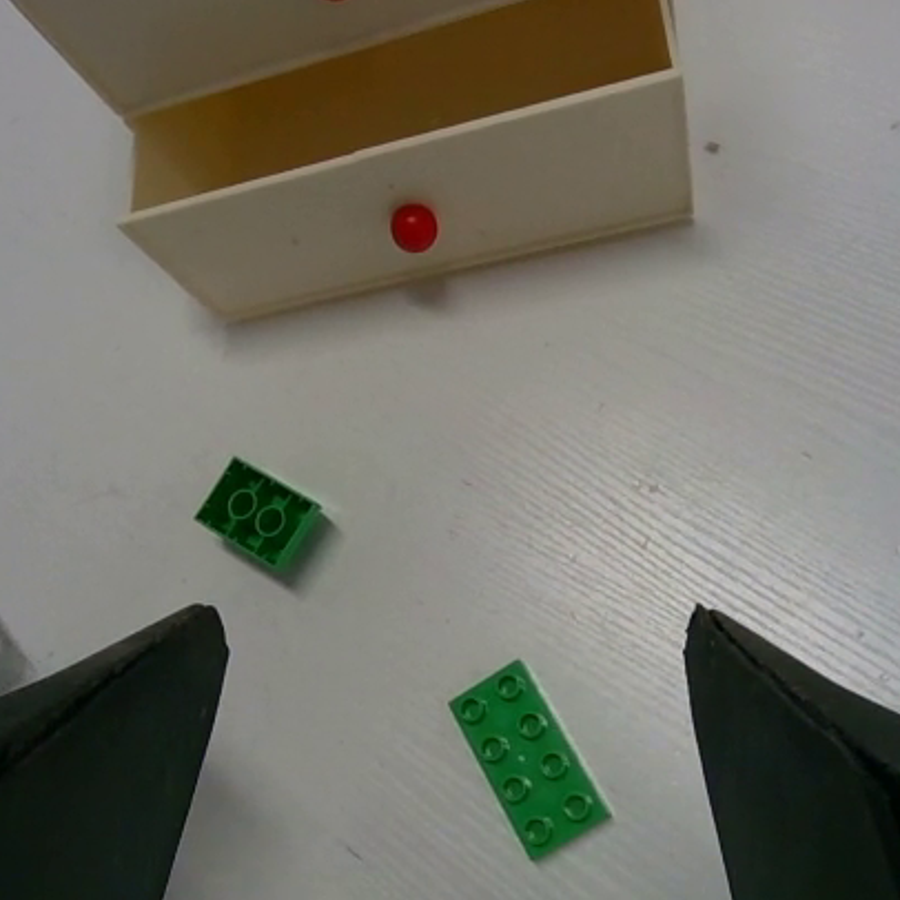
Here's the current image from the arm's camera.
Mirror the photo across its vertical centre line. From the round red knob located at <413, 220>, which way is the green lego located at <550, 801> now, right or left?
Left.

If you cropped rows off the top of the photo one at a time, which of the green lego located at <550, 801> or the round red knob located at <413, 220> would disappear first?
The round red knob.

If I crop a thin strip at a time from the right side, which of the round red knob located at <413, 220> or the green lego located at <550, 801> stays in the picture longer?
The round red knob.

